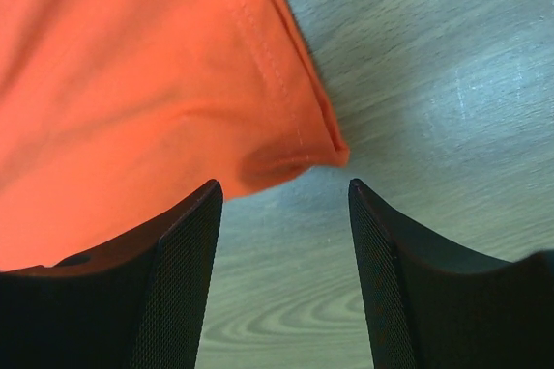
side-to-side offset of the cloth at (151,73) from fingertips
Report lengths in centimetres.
left 5.8
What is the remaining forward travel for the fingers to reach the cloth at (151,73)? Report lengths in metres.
0.048
